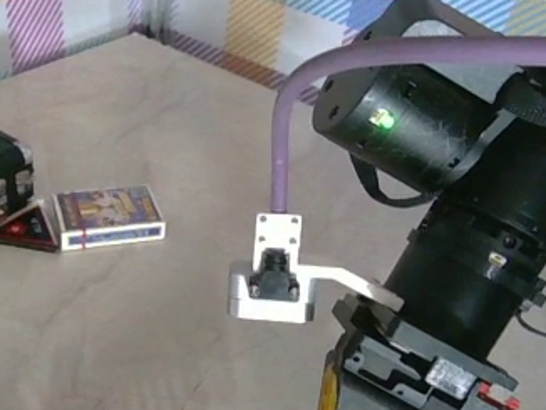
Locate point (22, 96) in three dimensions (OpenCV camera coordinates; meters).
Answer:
(-0.288, -0.127, 0.733)

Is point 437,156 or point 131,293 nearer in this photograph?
point 437,156

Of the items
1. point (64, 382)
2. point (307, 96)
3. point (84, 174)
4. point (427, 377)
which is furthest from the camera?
point (307, 96)

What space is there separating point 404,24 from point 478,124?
5.1 centimetres

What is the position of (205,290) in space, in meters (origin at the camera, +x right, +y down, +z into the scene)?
(-0.054, 0.068, 0.520)

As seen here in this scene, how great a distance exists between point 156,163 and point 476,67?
43.2 cm

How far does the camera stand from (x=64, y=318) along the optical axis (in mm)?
467

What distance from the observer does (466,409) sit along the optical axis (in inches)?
11.22

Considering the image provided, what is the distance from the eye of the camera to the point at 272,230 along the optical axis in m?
0.300

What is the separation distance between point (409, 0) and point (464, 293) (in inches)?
5.01

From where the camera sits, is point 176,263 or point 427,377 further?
point 176,263

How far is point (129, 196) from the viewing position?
1.886ft

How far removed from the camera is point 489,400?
0.945 feet

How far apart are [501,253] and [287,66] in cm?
65.7

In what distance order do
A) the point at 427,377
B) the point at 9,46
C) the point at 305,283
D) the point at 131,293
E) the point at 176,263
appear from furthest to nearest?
1. the point at 9,46
2. the point at 176,263
3. the point at 131,293
4. the point at 305,283
5. the point at 427,377

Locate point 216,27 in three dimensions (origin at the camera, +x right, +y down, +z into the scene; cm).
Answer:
(-8.2, -25.3, 95.7)

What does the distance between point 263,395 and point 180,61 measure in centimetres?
54.9

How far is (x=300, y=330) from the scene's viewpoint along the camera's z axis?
0.503m

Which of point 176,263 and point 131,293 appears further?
point 176,263

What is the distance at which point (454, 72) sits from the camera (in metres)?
0.282

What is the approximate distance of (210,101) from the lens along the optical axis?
79.1 centimetres

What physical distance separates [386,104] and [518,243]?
0.280ft

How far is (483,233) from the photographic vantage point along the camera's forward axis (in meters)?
0.304
